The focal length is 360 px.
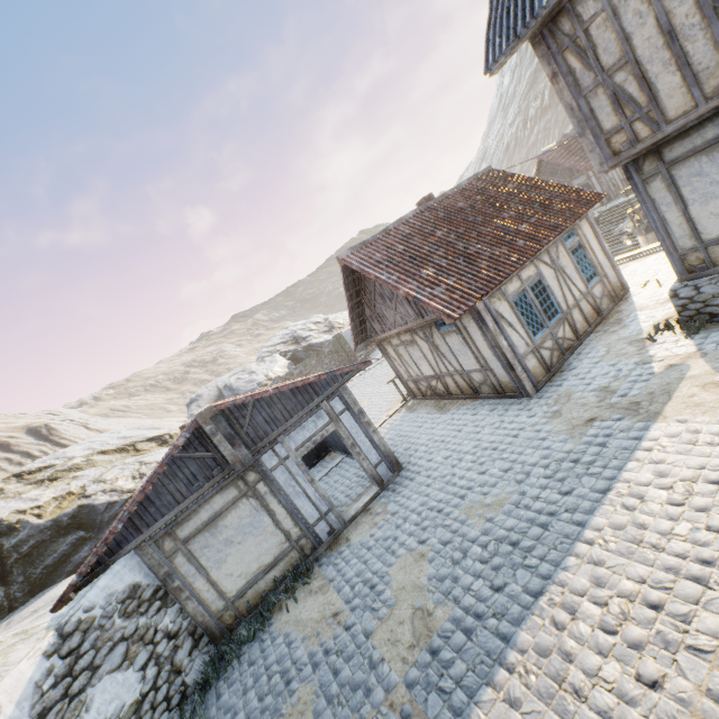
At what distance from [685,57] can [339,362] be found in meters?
26.3

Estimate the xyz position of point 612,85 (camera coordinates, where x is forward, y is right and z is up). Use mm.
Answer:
(6465, 4556, 4919)

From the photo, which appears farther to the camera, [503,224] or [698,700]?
[503,224]

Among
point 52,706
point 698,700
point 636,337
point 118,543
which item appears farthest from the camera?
point 636,337

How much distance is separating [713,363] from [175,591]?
38.1 feet

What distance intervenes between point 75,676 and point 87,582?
156 cm

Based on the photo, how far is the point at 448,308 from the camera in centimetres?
880

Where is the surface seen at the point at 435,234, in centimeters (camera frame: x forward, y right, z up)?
(1120, 236, 390)

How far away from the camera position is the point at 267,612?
25.8ft

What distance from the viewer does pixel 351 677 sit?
17.9 feet

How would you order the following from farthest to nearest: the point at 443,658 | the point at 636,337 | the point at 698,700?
1. the point at 636,337
2. the point at 443,658
3. the point at 698,700

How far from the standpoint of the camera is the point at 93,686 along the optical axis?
6020mm

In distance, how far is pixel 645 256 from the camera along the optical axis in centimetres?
1343

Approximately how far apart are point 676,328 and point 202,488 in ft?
37.5

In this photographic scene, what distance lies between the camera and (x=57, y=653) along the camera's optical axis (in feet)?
19.3

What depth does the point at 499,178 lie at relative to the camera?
1322cm

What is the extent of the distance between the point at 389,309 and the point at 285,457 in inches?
222

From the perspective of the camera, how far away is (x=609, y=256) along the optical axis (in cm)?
1140

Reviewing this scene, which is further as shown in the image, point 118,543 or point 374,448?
point 374,448

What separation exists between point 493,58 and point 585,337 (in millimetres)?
7407

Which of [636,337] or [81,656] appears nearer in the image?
[81,656]

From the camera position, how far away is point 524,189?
40.7ft

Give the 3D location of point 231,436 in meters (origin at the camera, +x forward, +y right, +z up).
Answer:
(8.16, -2.90, -1.75)
